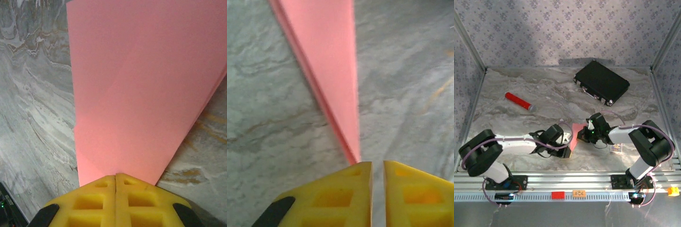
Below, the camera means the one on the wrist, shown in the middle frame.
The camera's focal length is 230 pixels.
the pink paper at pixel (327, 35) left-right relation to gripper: left
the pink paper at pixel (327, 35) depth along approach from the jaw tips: 2.1 cm
